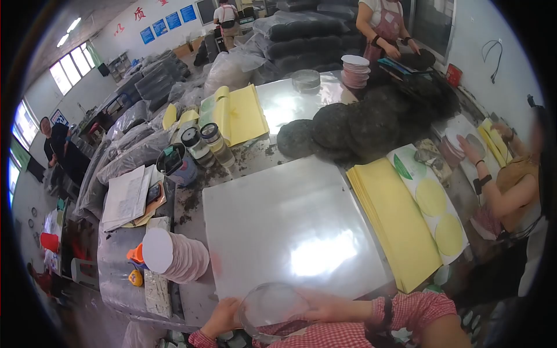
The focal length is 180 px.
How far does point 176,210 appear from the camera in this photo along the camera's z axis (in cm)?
63.1

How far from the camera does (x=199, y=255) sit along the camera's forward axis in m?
0.490

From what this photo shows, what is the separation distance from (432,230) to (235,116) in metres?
0.980

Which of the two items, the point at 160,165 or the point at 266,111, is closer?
the point at 160,165

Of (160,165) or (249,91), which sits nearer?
(160,165)

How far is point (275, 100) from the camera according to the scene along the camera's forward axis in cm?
88.2

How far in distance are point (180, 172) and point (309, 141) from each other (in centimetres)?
51.6

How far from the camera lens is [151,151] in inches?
29.80

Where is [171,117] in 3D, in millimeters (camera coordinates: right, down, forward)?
(-600, -320, 804)

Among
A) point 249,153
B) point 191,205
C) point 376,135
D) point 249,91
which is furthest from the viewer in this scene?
point 249,91

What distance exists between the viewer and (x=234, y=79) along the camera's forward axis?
1.724 m

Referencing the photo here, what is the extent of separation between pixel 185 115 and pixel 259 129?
1.590 feet

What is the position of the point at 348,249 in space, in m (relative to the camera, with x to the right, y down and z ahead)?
(0.204, 0.223, 0.479)

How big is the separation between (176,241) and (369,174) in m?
0.650

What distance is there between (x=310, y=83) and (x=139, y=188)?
1063mm

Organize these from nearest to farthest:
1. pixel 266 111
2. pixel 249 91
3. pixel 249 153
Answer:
pixel 249 153
pixel 266 111
pixel 249 91

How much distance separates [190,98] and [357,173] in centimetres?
215.8

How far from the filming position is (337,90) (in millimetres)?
884

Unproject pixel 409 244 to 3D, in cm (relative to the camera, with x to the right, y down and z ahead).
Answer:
(41.4, 22.3, 42.8)

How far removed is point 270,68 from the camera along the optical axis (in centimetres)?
155.2

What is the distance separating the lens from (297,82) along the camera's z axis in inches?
35.46

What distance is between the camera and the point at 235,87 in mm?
1842

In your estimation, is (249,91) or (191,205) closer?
(191,205)
